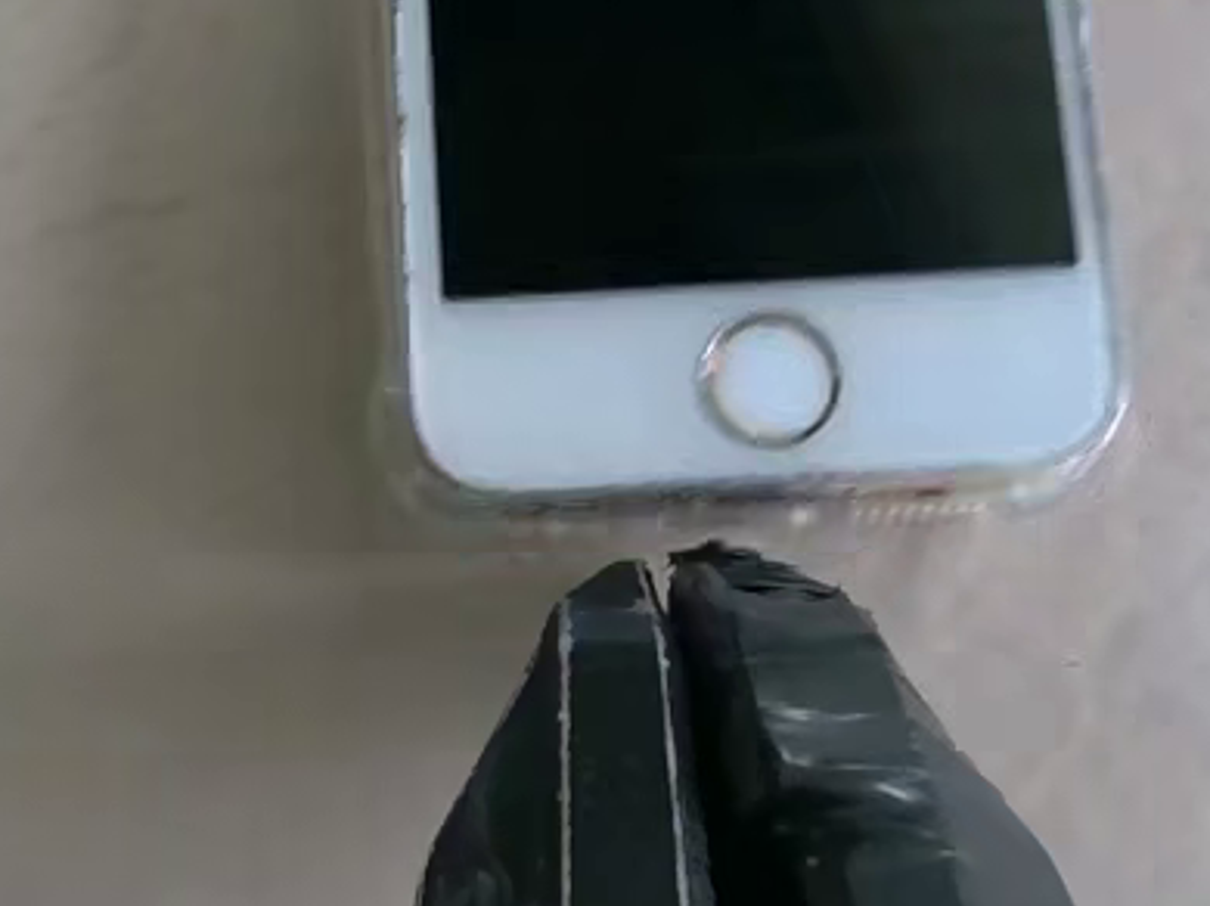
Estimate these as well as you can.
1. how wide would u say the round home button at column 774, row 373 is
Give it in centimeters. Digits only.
1.1
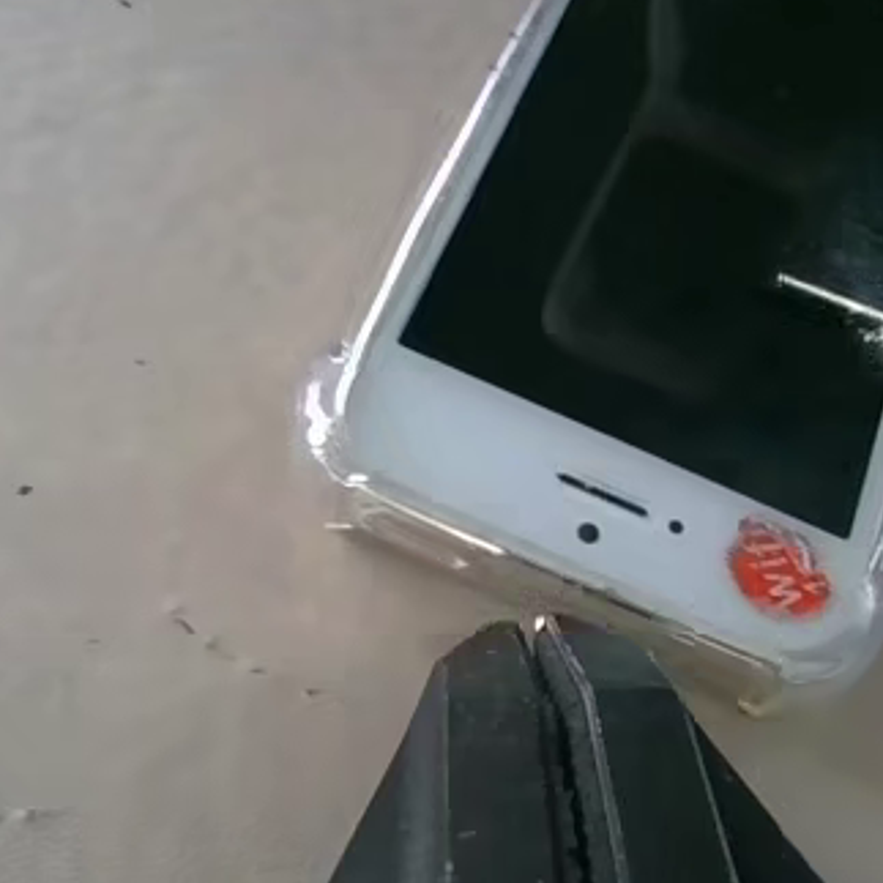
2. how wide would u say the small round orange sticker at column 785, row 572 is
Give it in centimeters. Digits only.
1.1
